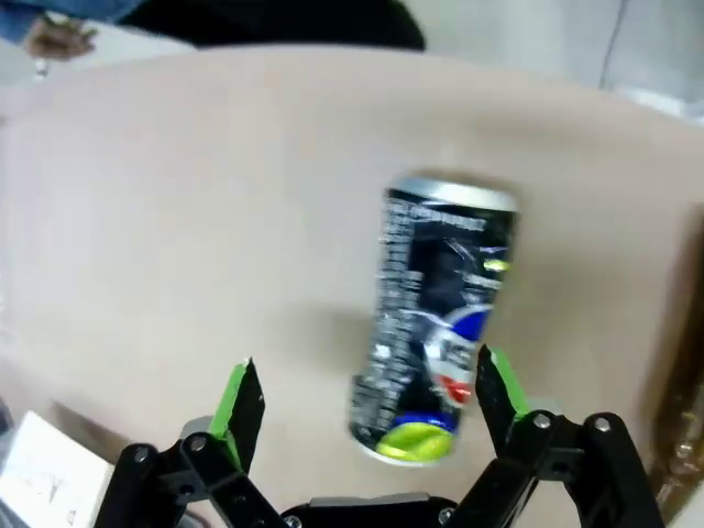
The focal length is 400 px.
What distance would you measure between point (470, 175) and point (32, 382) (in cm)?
44.8

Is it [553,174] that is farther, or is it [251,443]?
[553,174]

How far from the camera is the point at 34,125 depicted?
0.810 feet

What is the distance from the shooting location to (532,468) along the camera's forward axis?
80 mm

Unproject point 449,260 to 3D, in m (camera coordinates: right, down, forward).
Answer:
(0.034, -0.004, 0.139)

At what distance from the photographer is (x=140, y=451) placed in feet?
0.307

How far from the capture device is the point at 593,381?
173 mm

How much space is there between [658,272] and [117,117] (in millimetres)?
326

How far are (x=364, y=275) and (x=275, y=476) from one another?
0.498 ft

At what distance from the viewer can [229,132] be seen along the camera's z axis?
0.659 ft

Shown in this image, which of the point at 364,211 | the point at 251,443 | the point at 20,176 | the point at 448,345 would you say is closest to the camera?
the point at 251,443

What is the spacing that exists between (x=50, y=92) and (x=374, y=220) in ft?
0.942

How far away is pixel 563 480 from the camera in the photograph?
90mm

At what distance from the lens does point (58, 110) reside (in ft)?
0.773

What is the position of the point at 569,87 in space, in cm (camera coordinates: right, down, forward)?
(10.0, -8.5, 15.3)

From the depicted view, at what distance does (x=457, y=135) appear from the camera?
0.563ft

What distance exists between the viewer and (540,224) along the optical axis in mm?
169

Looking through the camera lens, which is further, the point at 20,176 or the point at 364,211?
the point at 20,176

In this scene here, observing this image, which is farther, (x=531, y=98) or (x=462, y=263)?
(x=531, y=98)

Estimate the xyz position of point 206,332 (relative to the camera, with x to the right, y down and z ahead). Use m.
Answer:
(-0.088, 0.037, 0.230)

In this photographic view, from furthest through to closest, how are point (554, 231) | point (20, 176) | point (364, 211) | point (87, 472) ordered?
point (20, 176) → point (87, 472) → point (364, 211) → point (554, 231)

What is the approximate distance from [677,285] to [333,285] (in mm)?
177

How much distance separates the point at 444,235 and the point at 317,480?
7.09 inches
